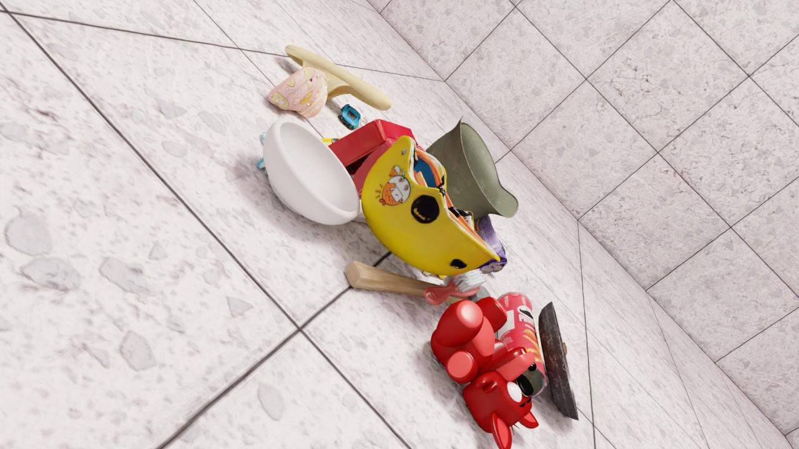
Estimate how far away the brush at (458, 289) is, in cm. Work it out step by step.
Edge pixels: (424, 298), (485, 278)
Real span across the line of sight ≈ 10.2 cm
Apparent span = √((485 − 424)² + (298 − 278)²) = 64 px
Focal length ≈ 570 px
Depth = focal length × real span / apparent span = 570 × 10.2 / 64 = 90.8 cm
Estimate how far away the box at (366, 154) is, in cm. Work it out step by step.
Edge pixels: (346, 168), (410, 128)
Real span across the line of sight ≈ 14.2 cm
Apparent span = √((410 − 346)² + (168 − 128)²) = 75 px
Depth = focal length × real span / apparent span = 570 × 14.2 / 75 = 107.9 cm
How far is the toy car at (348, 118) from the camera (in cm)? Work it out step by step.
Edge pixels: (340, 109), (358, 125)
Real span across the line of sight ≈ 5.4 cm
Apparent span = √((358 − 340)² + (125 − 109)²) = 24 px
Depth = focal length × real span / apparent span = 570 × 5.4 / 24 = 128.2 cm
